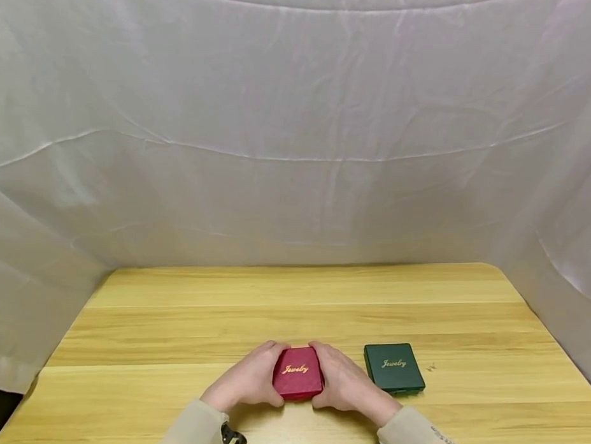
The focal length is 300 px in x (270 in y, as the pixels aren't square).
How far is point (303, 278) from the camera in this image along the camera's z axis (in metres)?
0.771

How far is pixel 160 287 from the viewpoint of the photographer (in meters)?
0.734

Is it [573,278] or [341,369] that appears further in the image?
[573,278]

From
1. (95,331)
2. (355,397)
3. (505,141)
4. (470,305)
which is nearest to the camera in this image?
(355,397)

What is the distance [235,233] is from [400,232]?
14.85 inches

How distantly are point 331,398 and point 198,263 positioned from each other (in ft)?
1.628

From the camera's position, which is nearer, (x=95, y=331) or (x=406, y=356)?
(x=406, y=356)

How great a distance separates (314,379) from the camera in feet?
1.725

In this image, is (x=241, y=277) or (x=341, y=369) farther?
(x=241, y=277)

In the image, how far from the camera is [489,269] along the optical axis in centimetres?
77.8

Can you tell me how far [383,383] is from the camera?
1.700ft

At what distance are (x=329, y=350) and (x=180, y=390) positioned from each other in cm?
27.5

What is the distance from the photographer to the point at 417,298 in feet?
2.367

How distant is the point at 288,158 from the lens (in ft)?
1.709

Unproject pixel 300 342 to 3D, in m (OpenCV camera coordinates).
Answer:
(0.009, 0.258, 0.588)

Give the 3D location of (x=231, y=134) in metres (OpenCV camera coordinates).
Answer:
(-0.102, -0.154, 0.486)

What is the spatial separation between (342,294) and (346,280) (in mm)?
48

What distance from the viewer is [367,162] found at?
538mm

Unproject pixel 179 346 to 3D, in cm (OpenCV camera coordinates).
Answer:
(-23.3, 27.4, 61.2)

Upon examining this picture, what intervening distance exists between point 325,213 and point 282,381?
13.90 inches

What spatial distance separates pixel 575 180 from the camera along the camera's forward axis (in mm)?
539

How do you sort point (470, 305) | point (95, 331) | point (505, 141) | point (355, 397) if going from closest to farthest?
point (355, 397)
point (505, 141)
point (95, 331)
point (470, 305)

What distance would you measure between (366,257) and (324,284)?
0.134 meters
